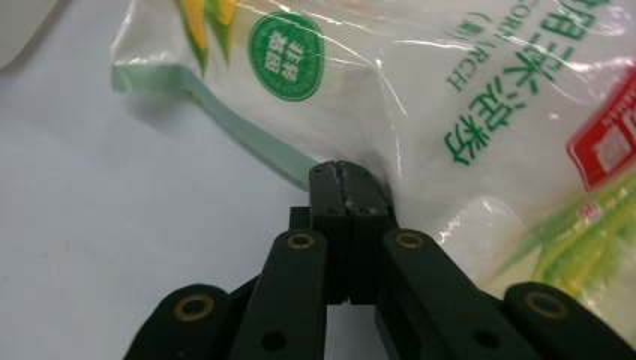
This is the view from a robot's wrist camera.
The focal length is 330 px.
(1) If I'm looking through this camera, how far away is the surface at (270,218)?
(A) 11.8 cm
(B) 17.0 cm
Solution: A
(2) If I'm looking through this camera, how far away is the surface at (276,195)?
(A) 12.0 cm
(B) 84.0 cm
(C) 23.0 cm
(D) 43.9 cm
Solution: A
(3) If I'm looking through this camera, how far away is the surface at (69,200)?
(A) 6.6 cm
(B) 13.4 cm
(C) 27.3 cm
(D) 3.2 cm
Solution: B
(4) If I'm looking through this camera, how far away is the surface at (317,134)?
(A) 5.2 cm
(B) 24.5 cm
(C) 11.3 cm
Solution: C
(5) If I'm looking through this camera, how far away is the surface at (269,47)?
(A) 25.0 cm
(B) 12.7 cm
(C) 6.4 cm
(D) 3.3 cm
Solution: B
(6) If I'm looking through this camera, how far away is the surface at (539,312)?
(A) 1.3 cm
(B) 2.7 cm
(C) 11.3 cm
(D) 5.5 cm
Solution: D
